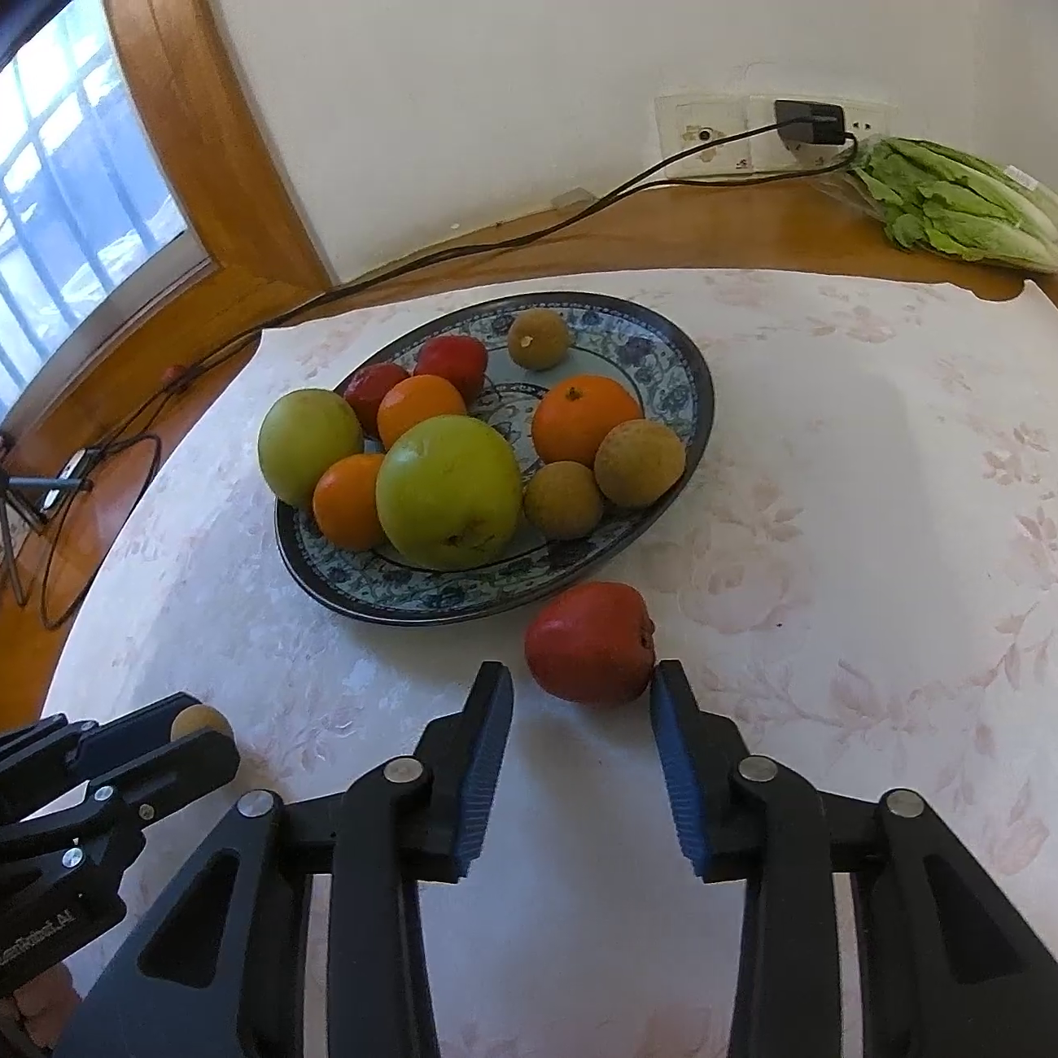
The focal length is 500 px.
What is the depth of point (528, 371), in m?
0.212
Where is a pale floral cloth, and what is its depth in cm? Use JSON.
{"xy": [929, 567], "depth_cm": 12.9}
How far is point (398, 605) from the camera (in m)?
0.144
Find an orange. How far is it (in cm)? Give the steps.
Location: (575, 417)
Edge pixels: (541, 456), (617, 382)
Apparent span = √((617 − 541)² + (456 − 382)²) = 106 px
Physical span ≈ 3.4 cm
Distance = focal length × physical span / apparent span = 500 × 3.4 / 106 = 16.0 cm
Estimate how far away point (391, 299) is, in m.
0.333
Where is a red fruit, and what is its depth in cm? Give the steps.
Location: (589, 648)
Edge pixels: (525, 644), (653, 644)
Apparent span = 653 − 525 = 128 px
Physical span ≈ 3.1 cm
Distance = focal length × physical span / apparent span = 500 × 3.1 / 128 = 12.1 cm
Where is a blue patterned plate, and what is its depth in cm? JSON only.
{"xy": [630, 343], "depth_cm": 20.1}
